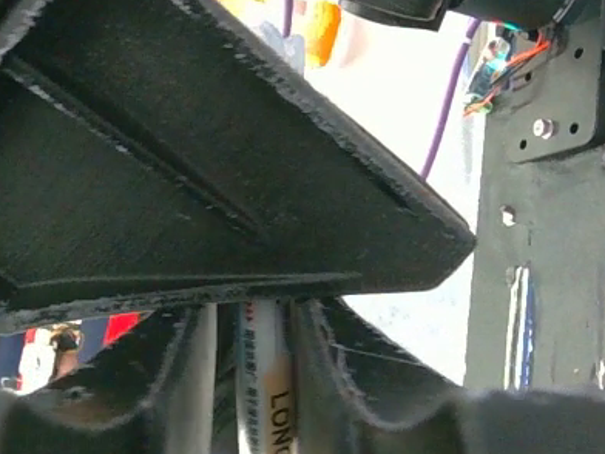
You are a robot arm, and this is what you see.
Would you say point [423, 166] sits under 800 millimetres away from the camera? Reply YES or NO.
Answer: YES
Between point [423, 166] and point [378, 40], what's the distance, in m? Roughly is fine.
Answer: 0.18 metres or so.
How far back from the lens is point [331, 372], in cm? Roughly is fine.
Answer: I'd say 8 centimetres.
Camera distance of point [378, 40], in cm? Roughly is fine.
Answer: Estimated at 63 centimetres.
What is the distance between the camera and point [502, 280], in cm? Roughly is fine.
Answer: About 38 centimetres from the camera.
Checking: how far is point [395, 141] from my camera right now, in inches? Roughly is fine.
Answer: It's about 22 inches away.
